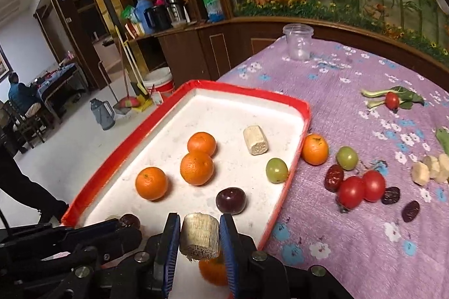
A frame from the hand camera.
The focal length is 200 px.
Prompt: Which 3D move takes the orange at pixel (150, 180) to the pale cylindrical chunk at pixel (255, 140), stated as camera left/right, up/down and forward/back distances?
Response: right by 11.3 centimetres / up by 4.5 centimetres / forward by 1.3 centimetres

Prompt: Can you tell me if the orange at pixel (150, 180) is too wide for a gripper that opens to 6.1 centimetres? Reply YES or NO.
Response: NO

